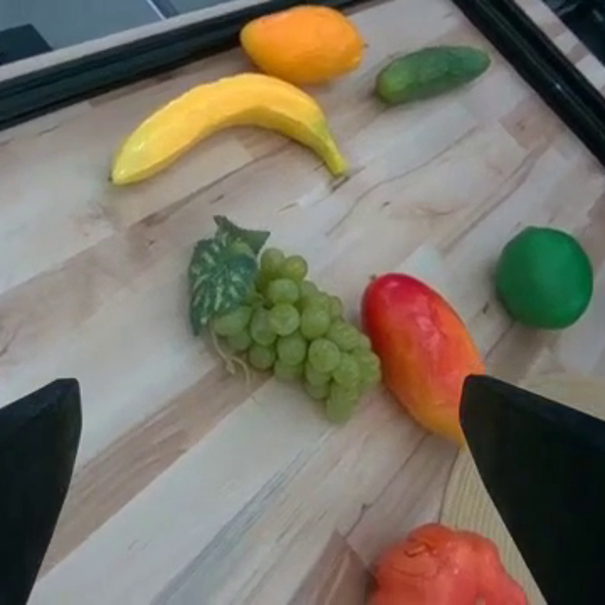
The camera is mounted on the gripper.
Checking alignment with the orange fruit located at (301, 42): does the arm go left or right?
right
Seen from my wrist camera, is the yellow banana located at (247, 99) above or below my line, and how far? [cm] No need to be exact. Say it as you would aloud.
six centimetres up
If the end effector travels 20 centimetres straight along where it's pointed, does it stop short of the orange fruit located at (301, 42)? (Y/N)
Y
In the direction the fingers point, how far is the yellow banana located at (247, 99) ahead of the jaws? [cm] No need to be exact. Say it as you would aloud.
thirty-three centimetres
